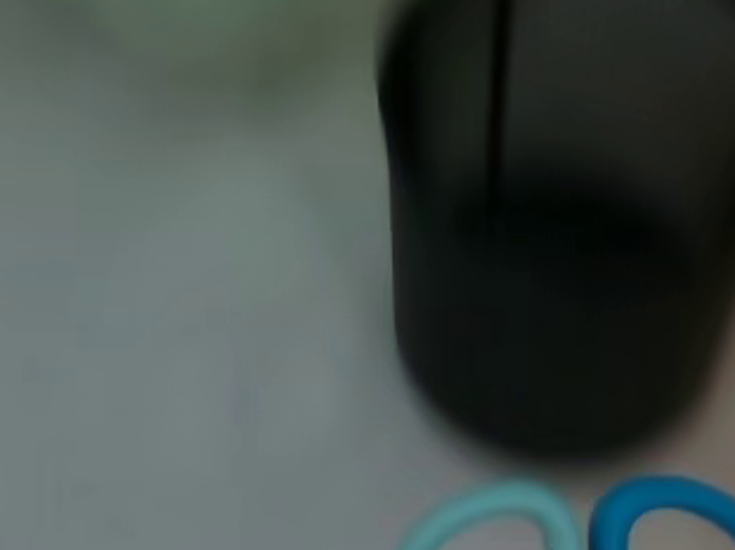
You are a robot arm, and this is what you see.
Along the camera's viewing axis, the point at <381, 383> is 15 in out.
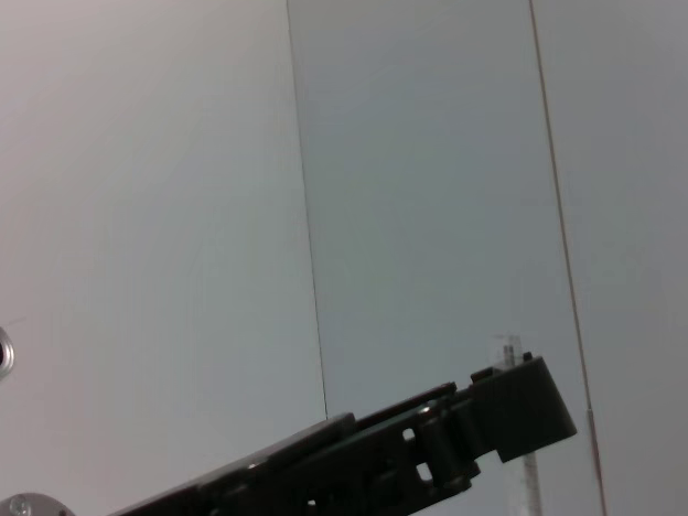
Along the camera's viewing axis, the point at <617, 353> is 18 in out.
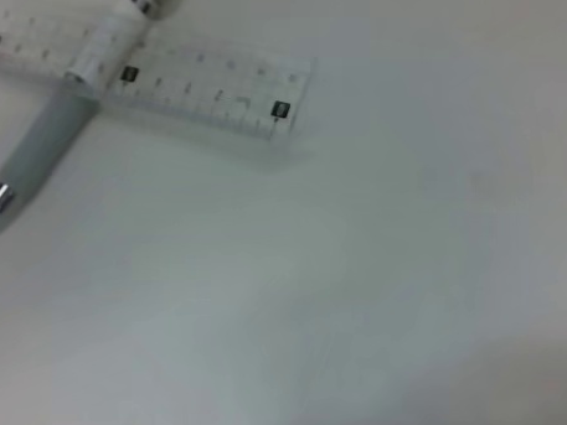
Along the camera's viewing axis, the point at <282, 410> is 9 in out.
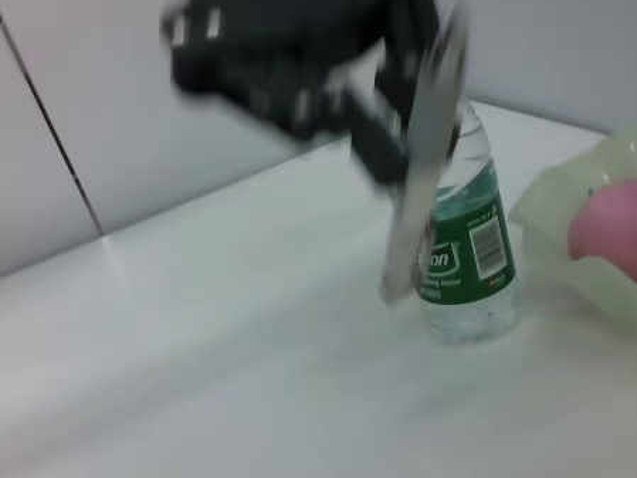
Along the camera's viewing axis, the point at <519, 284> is 21 in out.
